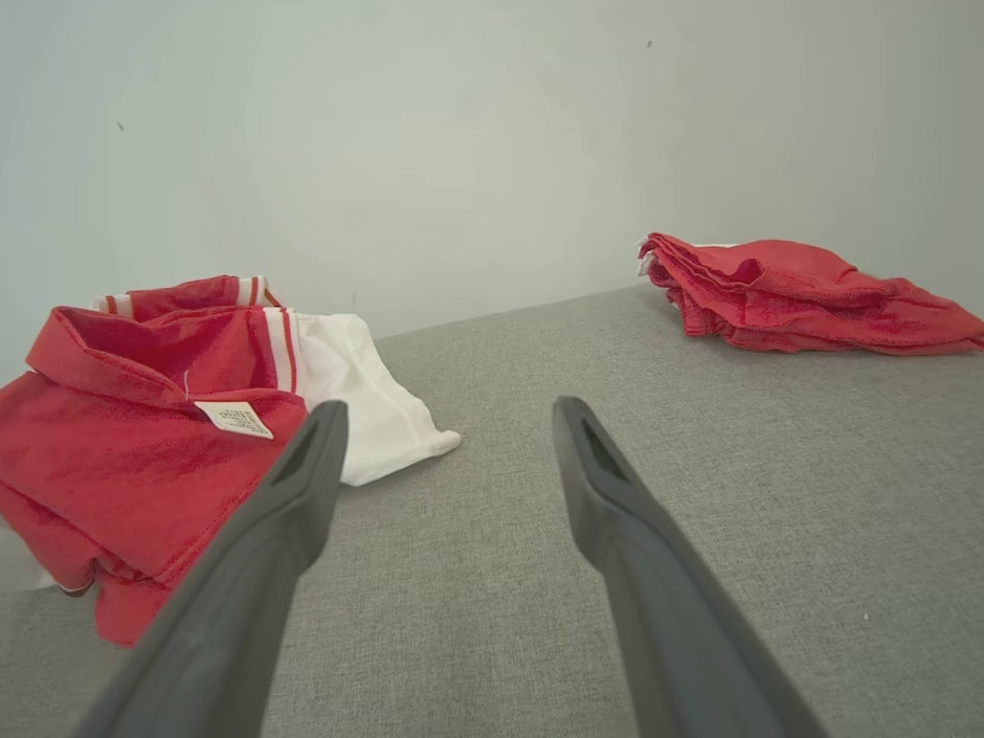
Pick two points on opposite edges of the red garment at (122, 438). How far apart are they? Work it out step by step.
Physical span ≈ 17.0 cm
Edge pixels: (33, 553), (239, 289)
Apparent span = sqrt((239 - 33)^2 + (553 - 289)^2) = 335 px
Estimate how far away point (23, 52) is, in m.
0.502
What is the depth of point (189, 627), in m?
0.061
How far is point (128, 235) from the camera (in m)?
0.587
